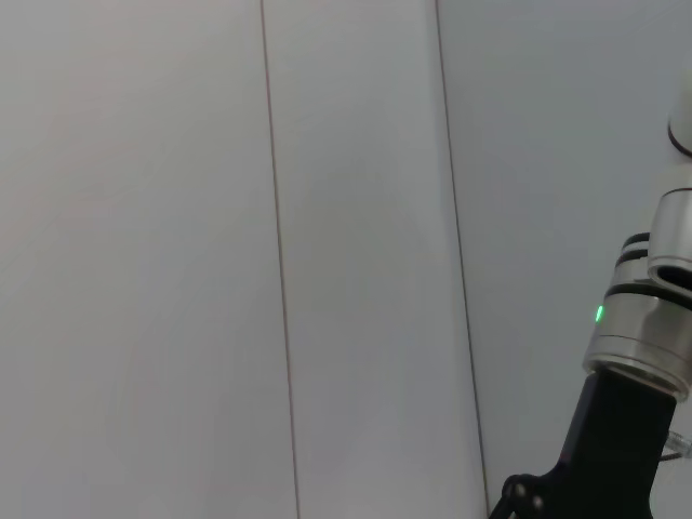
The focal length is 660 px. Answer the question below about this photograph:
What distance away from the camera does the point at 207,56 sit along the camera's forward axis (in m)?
0.569

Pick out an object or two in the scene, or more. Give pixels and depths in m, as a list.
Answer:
- pale panelled wall [216,260]: 0.532 m

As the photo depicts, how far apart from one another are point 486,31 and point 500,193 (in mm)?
242

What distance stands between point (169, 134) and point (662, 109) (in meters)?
0.586

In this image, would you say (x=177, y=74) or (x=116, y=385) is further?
(x=177, y=74)

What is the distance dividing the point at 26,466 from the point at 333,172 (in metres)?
0.419

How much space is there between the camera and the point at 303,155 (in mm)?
658

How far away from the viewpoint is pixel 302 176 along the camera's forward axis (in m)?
0.649

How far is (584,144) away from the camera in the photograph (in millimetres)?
838

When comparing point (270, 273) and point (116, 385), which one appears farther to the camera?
point (270, 273)

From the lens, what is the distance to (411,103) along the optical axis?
0.895 m

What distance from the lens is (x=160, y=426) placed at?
18.07 inches

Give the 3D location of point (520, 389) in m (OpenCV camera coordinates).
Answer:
(0.232, 0.163, 0.845)

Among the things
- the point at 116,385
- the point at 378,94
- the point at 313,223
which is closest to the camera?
the point at 116,385

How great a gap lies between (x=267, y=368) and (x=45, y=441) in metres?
0.198

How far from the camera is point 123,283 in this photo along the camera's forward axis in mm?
455

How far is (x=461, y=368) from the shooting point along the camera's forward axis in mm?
855

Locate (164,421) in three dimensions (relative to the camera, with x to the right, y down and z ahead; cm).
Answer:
(-12.1, 11.1, 46.3)
